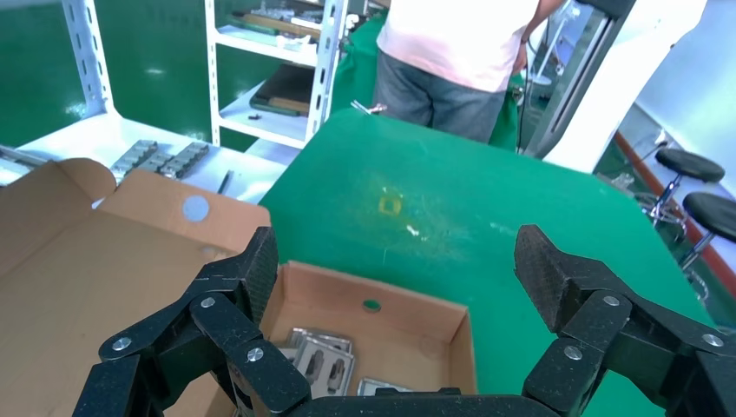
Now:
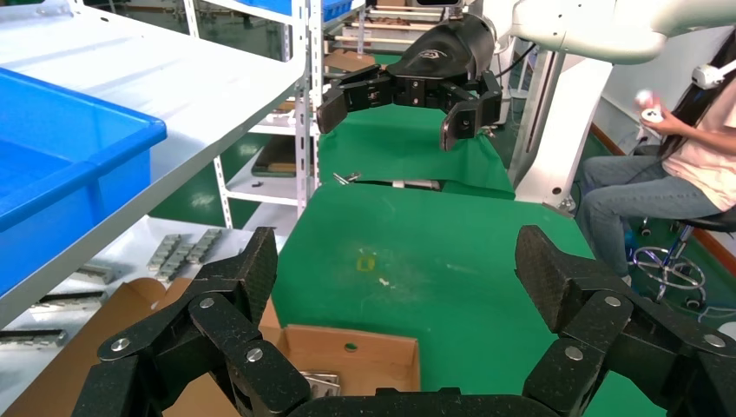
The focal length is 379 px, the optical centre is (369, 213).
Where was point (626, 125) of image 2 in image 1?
[646, 128]
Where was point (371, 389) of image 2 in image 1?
[395, 367]
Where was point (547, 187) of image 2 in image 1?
hidden
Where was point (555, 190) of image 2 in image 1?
hidden
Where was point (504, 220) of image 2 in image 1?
[554, 184]
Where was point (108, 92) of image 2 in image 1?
out of view
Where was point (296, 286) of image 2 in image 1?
[299, 217]
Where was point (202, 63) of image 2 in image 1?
out of view
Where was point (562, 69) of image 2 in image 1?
[613, 44]
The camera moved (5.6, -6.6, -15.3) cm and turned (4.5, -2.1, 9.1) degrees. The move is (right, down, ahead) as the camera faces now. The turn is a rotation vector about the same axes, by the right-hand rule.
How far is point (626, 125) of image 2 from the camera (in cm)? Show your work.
In image 1: (646, 128)
Lens distortion: small
With the camera's turn undone = (646, 128) rotated by (-4.5, 2.1, -9.1) degrees = (647, 113)
Parallax in x = 647 - 626 = 21 px
Pixels from centre = 647 - 369 = 278 px
Depth = (focal length * move right - pixels from centre * move ahead) / parallax = (379 * 5.6 - 278 * (-15.3)) / 21 = (2122.4 - (-4253.4)) / 21 = 6375.8 / 21 = 303.6 cm
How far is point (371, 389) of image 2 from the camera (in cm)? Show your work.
In image 1: (395, 367)
Lens distortion: small
With the camera's turn undone = (395, 367) rotated by (-4.5, 2.1, -9.1) degrees = (438, 396)
Parallax in x = 438 - 371 = 67 px
Pixels from centre = 438 - 369 = 69 px
Depth = (focal length * move right - pixels from centre * move ahead) / parallax = (379 * 5.6 - 69 * (-15.3)) / 67 = (2122.4 - (-1055.7)) / 67 = 3178.1 / 67 = 47.4 cm
